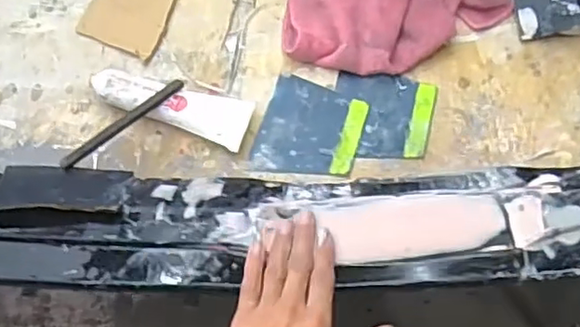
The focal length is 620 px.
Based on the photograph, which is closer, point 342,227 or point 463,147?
point 342,227

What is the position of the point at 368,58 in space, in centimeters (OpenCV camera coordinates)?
(7.8, -10.5, 61.4)

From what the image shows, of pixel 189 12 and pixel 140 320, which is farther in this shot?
pixel 140 320

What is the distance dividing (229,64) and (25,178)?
231mm

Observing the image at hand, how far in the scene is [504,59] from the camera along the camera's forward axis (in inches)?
24.36

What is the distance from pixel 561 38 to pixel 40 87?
54.1 centimetres

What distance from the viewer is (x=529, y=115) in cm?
58.6

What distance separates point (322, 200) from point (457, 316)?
2.057 ft

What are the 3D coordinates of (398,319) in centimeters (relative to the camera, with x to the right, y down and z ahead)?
(18.8, 27.1, 107.8)

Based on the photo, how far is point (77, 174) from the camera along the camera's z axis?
1.844 ft

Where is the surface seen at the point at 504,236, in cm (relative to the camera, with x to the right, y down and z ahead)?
(17.0, 5.8, 49.2)

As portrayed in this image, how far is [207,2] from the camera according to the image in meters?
0.689

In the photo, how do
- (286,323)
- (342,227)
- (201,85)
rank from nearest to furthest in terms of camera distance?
(286,323), (342,227), (201,85)

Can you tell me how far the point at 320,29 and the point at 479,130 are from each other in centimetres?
18.8

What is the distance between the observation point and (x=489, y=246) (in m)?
0.492

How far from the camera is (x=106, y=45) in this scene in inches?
26.73

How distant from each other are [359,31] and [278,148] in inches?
5.65

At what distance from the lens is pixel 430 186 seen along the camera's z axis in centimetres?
52.5

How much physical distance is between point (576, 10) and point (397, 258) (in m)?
0.318

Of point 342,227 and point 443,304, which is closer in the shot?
point 342,227

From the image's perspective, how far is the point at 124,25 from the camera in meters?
0.687

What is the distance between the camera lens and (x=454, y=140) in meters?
0.583

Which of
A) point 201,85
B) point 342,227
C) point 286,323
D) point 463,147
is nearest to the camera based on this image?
point 286,323
